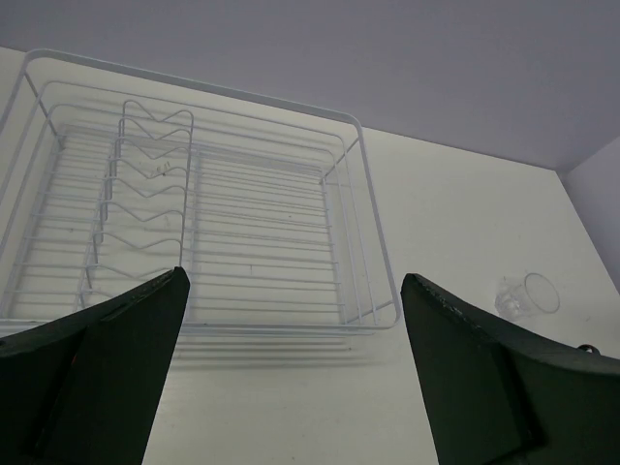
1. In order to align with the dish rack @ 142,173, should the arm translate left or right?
left
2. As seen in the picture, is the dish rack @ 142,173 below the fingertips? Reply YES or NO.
NO
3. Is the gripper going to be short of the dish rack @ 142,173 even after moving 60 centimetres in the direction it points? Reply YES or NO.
NO
